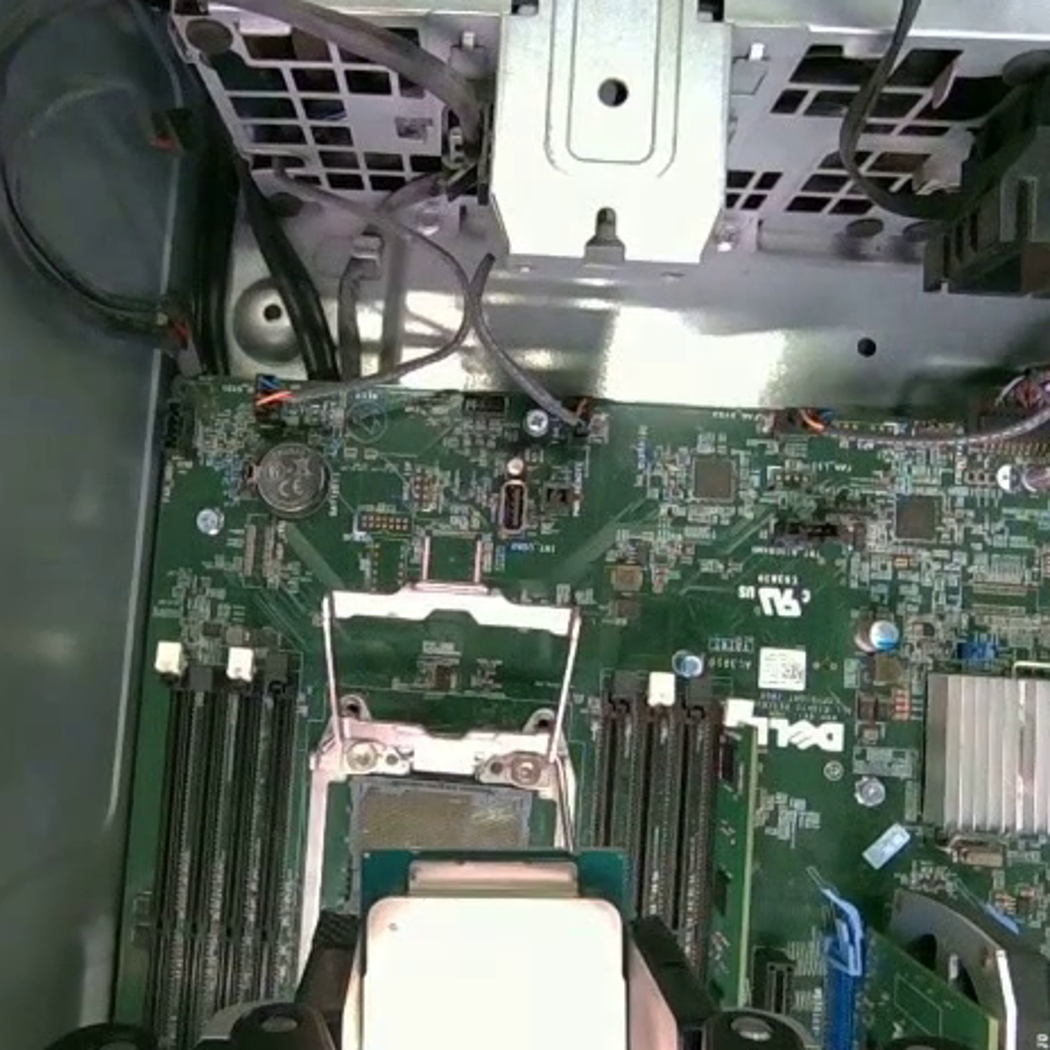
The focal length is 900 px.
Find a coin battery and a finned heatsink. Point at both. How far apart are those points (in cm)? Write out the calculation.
Coin battery: at (293, 476), depth ≈ 26.2 cm
Finned heatsink: at (1017, 754), depth ≈ 24.0 cm
Difference in the image plane ≈ 21.3 cm
Depth difference = 26.2 - 24.0 = 2.2 cm
Total distance = sqrt(difference in the image plane^2 + depth difference^2) = sqrt(21.3^2 + 2.2^2) = 21.4 cm
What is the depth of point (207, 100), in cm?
24.7
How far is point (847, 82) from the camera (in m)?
0.20
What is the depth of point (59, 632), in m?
0.22
